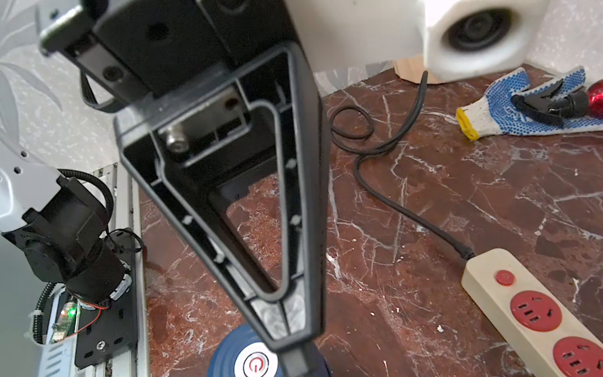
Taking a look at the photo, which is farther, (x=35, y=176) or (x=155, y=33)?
(x=35, y=176)

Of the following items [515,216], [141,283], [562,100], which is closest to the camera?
[515,216]

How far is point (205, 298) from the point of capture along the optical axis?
40.5 centimetres

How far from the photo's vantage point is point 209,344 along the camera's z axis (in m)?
0.359

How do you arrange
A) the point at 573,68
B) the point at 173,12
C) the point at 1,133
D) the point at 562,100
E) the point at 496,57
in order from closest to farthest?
the point at 173,12 < the point at 496,57 < the point at 1,133 < the point at 562,100 < the point at 573,68

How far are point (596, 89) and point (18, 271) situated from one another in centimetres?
85.7

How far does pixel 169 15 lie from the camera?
0.306 ft

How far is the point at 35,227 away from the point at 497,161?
54.6 cm

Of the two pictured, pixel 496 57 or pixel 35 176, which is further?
pixel 35 176

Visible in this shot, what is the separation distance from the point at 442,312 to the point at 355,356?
0.316 feet

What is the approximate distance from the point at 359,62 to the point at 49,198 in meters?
0.345

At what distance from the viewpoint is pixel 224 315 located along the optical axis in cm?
38.2

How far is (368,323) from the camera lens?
1.126ft

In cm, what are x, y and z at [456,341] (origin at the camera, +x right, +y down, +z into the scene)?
(14.4, 13.5, 31.5)

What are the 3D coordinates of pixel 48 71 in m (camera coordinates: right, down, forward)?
(-0.426, -0.180, 0.582)

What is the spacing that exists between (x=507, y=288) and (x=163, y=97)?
328mm

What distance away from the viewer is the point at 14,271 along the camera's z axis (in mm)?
509

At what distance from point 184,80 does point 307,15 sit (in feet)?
0.155

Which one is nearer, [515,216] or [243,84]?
[243,84]

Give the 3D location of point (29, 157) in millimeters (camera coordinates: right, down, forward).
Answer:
(-266, -27, 329)

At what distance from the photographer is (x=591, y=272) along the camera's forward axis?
1.118 ft

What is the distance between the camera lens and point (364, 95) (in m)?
0.680

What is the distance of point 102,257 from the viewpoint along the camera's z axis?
39.2 centimetres
